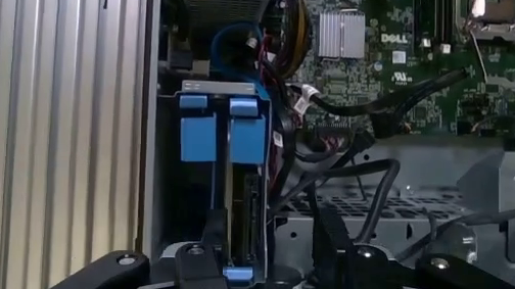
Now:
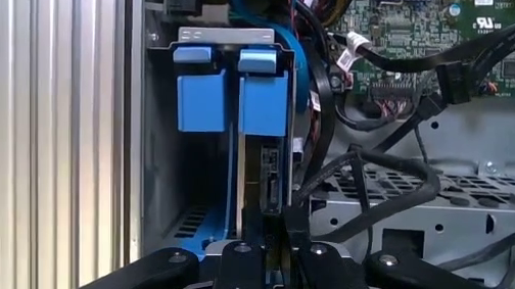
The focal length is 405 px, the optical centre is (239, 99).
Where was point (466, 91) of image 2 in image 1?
[390, 130]
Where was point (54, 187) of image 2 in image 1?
[30, 220]
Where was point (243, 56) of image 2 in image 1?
[233, 103]
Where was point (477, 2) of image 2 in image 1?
[394, 60]
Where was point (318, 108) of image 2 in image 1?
[279, 144]
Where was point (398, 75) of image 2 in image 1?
[337, 117]
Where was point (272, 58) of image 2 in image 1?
[254, 105]
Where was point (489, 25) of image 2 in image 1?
[403, 78]
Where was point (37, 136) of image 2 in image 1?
[15, 171]
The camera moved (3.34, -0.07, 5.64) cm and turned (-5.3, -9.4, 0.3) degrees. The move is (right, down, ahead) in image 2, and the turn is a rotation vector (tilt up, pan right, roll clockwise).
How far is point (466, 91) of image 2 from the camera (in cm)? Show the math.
Match in image 1: (390, 130)
Lens distortion: small
Corrected for the turn = (390, 130) rotated by (5.3, 9.4, -0.3) degrees = (471, 92)
Parallax in x = 471 - 466 = 5 px, too small to triangulate
Depth by eye ≈ 13.4 cm
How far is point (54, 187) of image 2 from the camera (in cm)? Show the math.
Match in image 1: (30, 220)
Lens distortion: small
Corrected for the turn = (30, 220) rotated by (5.3, 9.4, -0.3) degrees = (112, 174)
Parallax in x = 112 - 54 = 58 px
Pixels from centre = 112 - 239 = -127 px
Depth = (focal length * move right - pixels from centre * move ahead) / parallax = (405 * 3.34 - (-127) * 5.64) / 58 = (1352.7 - (-716.28)) / 58 = 2068.98 / 58 = 35.7 cm
